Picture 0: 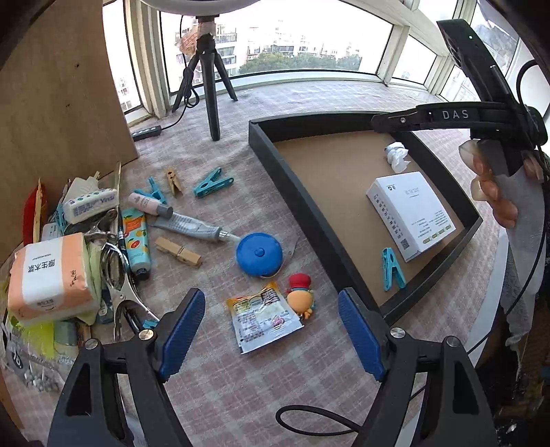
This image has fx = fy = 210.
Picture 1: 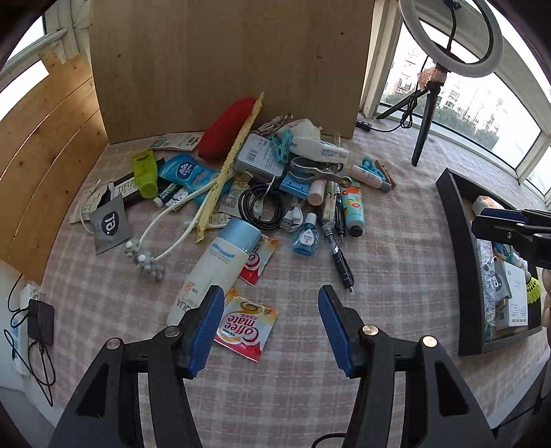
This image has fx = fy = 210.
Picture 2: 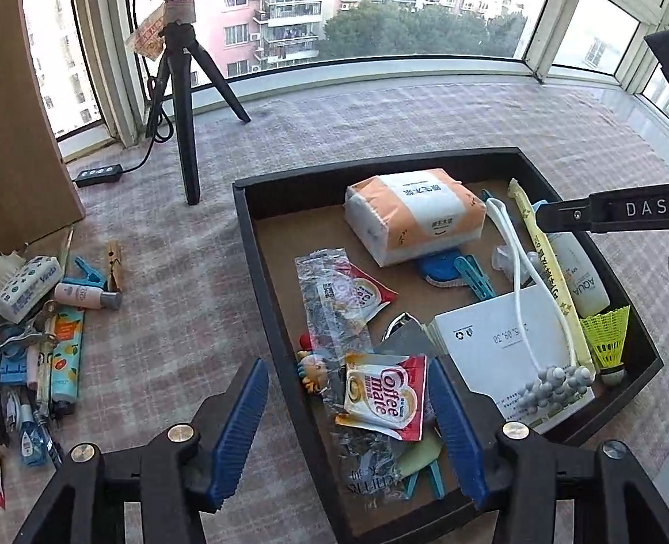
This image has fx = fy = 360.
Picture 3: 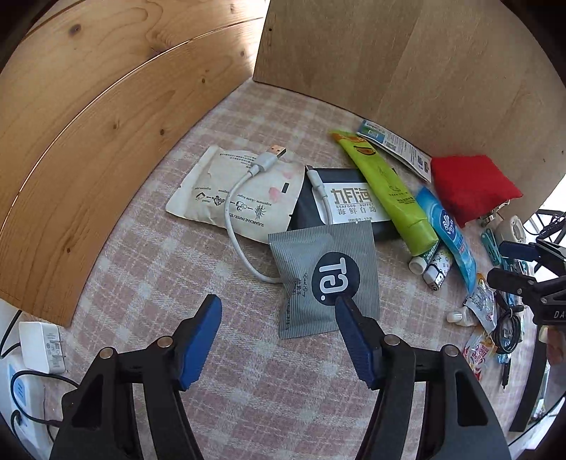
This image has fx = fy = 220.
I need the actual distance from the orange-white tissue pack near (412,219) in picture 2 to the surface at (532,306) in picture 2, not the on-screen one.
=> 13.1 centimeters
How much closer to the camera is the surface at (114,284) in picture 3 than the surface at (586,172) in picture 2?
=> 34.7 centimeters
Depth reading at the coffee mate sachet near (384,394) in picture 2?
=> 22.8 centimeters
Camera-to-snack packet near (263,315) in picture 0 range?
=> 20.6 centimeters
